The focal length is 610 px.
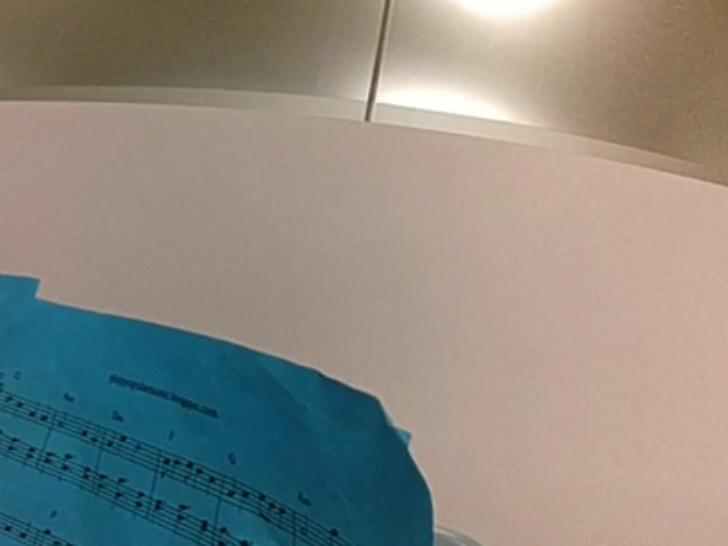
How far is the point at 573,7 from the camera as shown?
61.1 centimetres

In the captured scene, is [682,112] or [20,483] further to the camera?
[682,112]

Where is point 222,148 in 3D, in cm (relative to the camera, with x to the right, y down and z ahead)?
(-14.1, -12.8, 59.8)

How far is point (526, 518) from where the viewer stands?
0.511 m

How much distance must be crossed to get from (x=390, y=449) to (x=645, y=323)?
0.451m

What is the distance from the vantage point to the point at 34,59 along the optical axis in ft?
2.388

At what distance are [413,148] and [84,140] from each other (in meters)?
0.366

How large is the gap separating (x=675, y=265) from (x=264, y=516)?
485 millimetres

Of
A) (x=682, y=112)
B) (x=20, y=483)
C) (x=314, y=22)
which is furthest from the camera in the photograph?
(x=314, y=22)

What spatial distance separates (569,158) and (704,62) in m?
0.229

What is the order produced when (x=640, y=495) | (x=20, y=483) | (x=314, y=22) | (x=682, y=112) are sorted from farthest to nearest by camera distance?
1. (x=314, y=22)
2. (x=682, y=112)
3. (x=640, y=495)
4. (x=20, y=483)

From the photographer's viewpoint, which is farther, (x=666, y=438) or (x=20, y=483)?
(x=666, y=438)

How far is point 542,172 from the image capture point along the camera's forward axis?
545mm

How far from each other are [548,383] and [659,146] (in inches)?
11.05

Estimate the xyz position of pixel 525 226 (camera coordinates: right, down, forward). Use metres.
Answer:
(0.146, -0.044, 0.541)

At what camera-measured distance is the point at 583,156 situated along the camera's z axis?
54.0 centimetres

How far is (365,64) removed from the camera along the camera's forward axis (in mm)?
645

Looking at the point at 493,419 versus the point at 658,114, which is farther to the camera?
the point at 658,114

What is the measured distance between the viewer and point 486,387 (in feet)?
1.743

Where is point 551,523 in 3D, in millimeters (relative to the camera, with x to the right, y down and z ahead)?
(176, 223, 507)

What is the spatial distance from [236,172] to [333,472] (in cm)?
48.9

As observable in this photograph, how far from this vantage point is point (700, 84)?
22.83 inches

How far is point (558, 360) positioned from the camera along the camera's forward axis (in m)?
0.522
